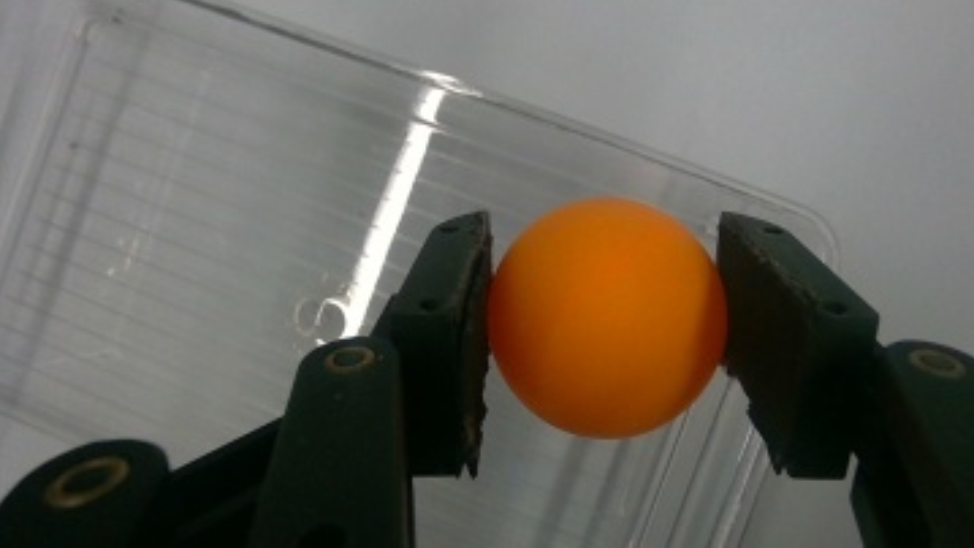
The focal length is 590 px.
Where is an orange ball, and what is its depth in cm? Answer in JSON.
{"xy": [606, 297], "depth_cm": 7.8}
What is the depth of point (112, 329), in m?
0.221
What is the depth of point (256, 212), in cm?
21.5
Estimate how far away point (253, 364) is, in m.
0.214
